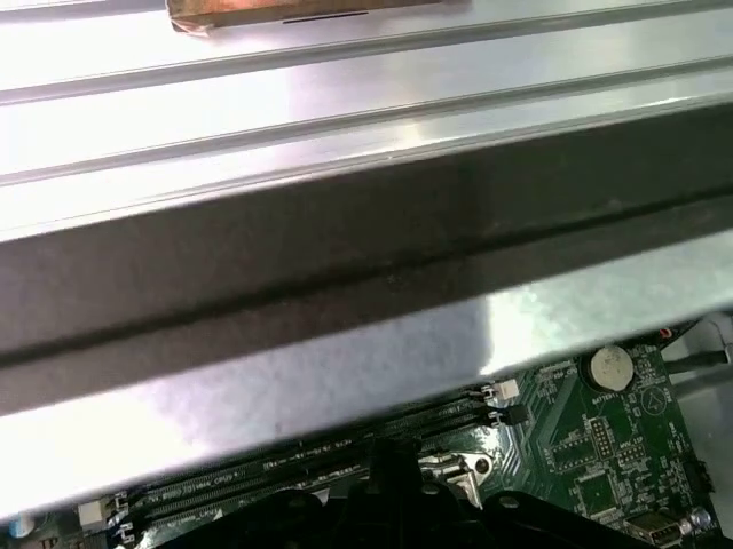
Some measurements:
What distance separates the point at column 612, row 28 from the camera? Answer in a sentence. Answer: The estimated depth of the point at column 612, row 28 from the camera is 9.9 inches.
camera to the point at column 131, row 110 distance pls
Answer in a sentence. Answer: The camera sees the point at column 131, row 110 at a depth of 8.1 inches.
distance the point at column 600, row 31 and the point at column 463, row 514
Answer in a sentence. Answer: distance from the point at column 600, row 31 to the point at column 463, row 514 is roughly 10.8 inches
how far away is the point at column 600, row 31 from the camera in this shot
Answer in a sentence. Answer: The point at column 600, row 31 sits 9.9 inches from the camera.
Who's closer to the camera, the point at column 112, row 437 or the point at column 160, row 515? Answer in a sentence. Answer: Depth-wise, of the point at column 112, row 437 and the point at column 160, row 515, the nearer is the point at column 112, row 437.
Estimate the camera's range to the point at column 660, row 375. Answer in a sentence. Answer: The point at column 660, row 375 appears at a camera distance of 8.0 inches.
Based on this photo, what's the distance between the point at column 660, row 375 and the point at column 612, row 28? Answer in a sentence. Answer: Measured in 3D, the distance from the point at column 660, row 375 to the point at column 612, row 28 is 7.5 inches.
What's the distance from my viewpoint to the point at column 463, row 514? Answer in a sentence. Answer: In camera coordinates, the point at column 463, row 514 has a depth of 3.1 inches.
